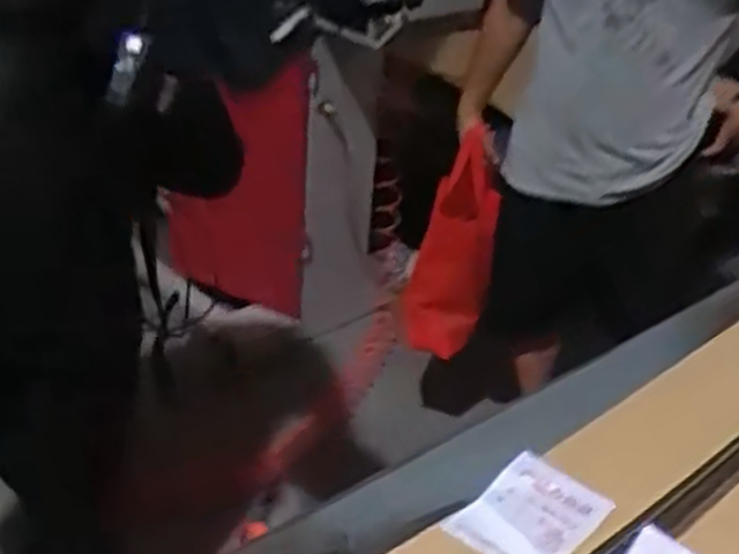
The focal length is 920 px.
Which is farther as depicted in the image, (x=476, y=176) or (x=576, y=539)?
(x=476, y=176)

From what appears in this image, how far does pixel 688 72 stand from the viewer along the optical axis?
145.0 centimetres

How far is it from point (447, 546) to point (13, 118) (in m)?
0.601

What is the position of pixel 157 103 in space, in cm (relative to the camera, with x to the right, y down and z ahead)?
(-18.1, -14.8, 79.3)

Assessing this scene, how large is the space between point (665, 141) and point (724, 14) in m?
0.213

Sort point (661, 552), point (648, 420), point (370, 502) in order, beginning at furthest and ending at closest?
point (370, 502)
point (648, 420)
point (661, 552)

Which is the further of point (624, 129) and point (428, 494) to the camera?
point (624, 129)

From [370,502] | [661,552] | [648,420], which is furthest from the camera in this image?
[370,502]

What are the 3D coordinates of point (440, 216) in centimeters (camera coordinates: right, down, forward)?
(12.2, -10.4, 157.9)

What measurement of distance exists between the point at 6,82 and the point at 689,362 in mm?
667

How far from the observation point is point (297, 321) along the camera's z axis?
6.540ft

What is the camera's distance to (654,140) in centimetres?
149.8

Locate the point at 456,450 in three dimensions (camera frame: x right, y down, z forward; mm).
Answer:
(79, 158, 836)

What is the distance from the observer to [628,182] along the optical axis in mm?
1545

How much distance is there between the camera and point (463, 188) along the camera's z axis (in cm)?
156.5

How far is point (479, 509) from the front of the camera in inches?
23.69

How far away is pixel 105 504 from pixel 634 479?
1.141m

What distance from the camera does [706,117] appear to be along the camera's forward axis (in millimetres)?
1481

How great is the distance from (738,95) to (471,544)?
1126 millimetres

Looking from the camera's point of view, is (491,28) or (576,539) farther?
(491,28)

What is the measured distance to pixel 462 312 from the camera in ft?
5.445

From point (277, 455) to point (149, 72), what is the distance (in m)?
1.282

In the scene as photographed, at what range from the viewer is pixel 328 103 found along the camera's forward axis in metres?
1.681
